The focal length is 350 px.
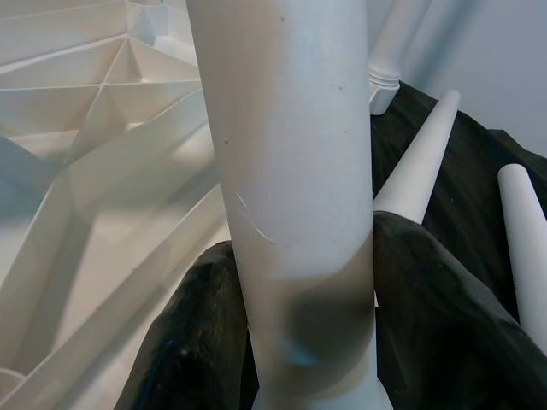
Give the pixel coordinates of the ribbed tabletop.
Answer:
(94, 154)

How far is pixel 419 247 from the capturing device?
7.1cm

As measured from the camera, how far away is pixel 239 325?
7.9 centimetres

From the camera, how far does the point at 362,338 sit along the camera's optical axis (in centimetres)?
8.3

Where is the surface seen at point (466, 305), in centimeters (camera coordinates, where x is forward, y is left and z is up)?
(5.9, -3.3, -1.8)

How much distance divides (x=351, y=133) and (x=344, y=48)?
0.016 meters

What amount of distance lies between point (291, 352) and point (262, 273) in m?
0.022

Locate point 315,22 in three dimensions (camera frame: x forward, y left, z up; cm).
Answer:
(6.1, -0.7, 3.2)

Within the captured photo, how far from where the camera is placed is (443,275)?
0.064 m

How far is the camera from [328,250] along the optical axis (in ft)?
0.239

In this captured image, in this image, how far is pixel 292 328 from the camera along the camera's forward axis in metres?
0.079

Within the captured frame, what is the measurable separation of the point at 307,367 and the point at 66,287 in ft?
0.511

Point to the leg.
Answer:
[291,171]

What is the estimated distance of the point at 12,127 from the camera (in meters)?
0.238

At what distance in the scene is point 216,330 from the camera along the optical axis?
2.57 inches

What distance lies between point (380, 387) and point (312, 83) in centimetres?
7.9
